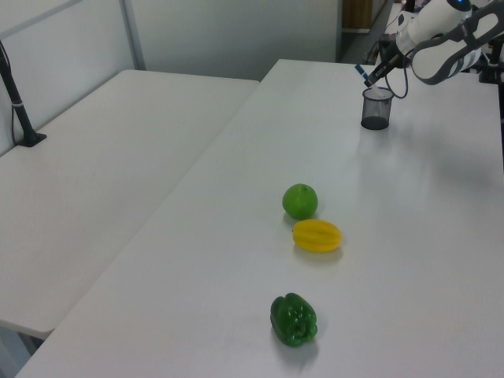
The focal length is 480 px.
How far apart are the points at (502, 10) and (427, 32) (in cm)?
21.8
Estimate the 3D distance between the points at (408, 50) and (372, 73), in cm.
11.8
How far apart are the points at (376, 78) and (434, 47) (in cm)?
25.4
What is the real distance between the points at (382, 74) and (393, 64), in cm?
6.9
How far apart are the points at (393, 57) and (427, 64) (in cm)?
19.4
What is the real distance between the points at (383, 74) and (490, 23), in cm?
39.3
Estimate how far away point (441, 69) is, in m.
1.06
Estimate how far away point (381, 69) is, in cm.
128.8
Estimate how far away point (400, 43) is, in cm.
120.8
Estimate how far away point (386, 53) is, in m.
1.27
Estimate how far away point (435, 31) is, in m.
1.12
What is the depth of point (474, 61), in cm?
112.1
